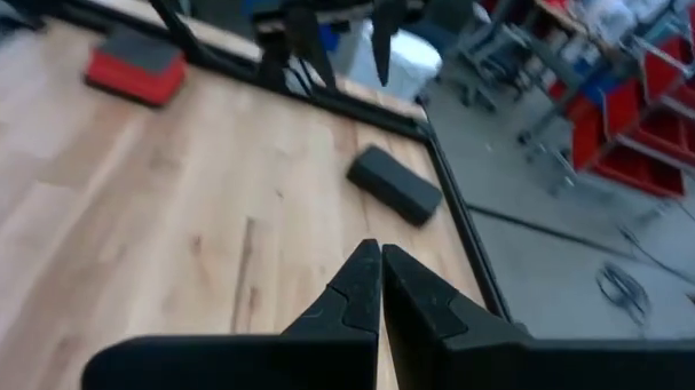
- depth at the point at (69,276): 34 centimeters
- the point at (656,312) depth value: 231 centimeters
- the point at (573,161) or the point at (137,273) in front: the point at (137,273)
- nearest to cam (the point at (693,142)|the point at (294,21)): the point at (294,21)
